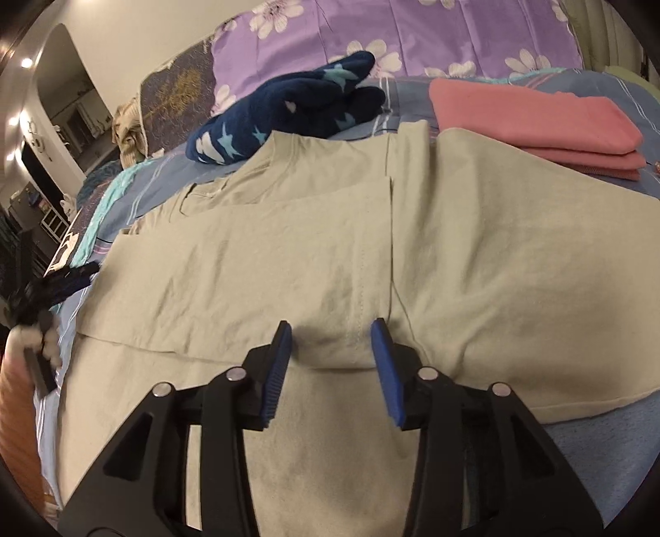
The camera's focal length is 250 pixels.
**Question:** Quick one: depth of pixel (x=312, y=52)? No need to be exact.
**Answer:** 25 inches

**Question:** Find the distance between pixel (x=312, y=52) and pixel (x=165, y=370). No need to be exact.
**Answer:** 36 inches

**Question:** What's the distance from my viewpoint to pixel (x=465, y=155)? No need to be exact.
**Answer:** 5 inches

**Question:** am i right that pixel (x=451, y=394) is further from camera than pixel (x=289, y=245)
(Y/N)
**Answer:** N

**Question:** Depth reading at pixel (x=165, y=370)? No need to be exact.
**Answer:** 5 inches

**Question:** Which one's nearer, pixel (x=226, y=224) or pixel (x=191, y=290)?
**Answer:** pixel (x=191, y=290)

